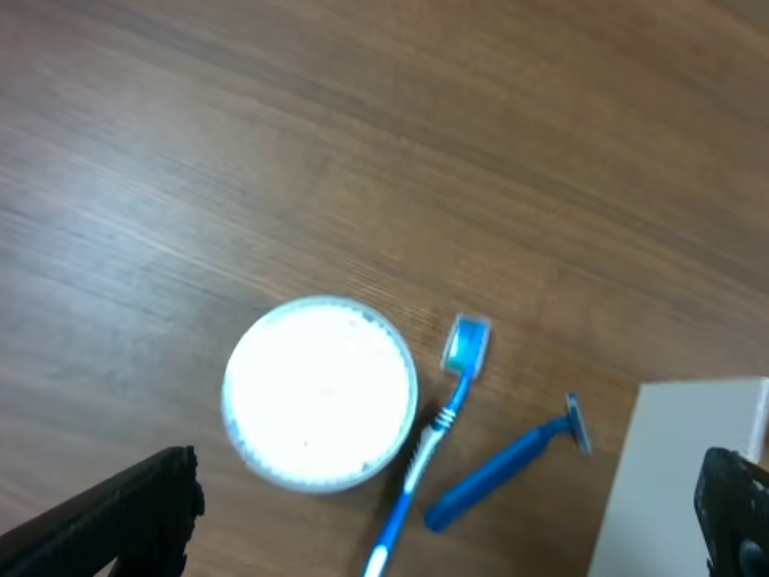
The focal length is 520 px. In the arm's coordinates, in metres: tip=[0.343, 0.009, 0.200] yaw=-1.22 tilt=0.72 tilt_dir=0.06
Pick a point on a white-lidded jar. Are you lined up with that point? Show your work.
White-lidded jar: pixel (319, 393)
Going straight down, the gripper lands at: (370, 437)
Offset right in the image ≈ -0.022 m
Offset up in the image ≈ 0.018 m
Image right, in the arm's axes = (cos(yaw), sin(yaw)) = (cos(-1.22), sin(-1.22)) = (0.344, -0.939)
Image up, in the arm's axes = (-sin(yaw), cos(yaw)) = (0.939, 0.344)
Move = offset right × image right + offset up × image up = -0.022 × (0.344, -0.939) + 0.018 × (0.939, 0.344) = (0.009, 0.027) m
Target = tip + move = (0.343, 0.009) + (0.009, 0.027) = (0.352, 0.036) m
Distance to move = √(0.009² + 0.027²) = 0.028 m
Lined up (within 0.02 m)? 0.028 ≥ 0.02, so no
